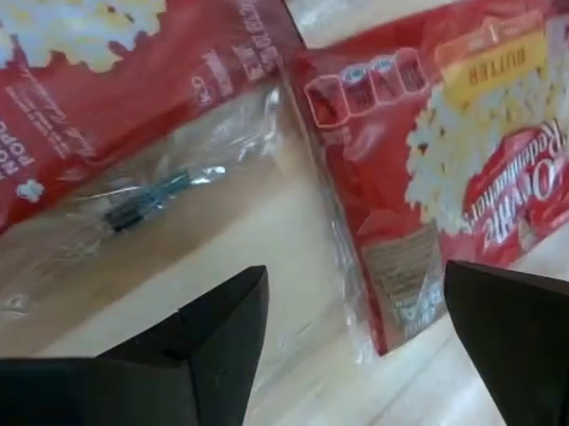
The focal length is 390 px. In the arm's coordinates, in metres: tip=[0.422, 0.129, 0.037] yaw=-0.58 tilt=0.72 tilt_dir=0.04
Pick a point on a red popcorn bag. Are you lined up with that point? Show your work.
Red popcorn bag: pixel (456, 101)
Going straight down, the gripper lands at: (321, 275)
Error right in the picture ~ 0.040 m
Error up in the picture ~ 0.057 m
Picture right, in the arm's axes = (cos(yaw), sin(yaw)) = (cos(-0.58), sin(-0.58)) = (0.836, -0.548)
Picture up, in the arm's axes = (-sin(yaw), cos(yaw)) = (0.548, 0.836)
Move = error right * picture right + error up * picture up = 0.040 * (0.836, -0.548) + 0.057 * (0.548, 0.836) = (0.065, 0.026) m
Goal = tip + move = (0.422, 0.129) + (0.065, 0.026) = (0.487, 0.155) m
Distance to move = sqrt(0.065**2 + 0.026**2) = 0.070 m
Lined up (within 0.02 m)? 0.070 >= 0.02, so no
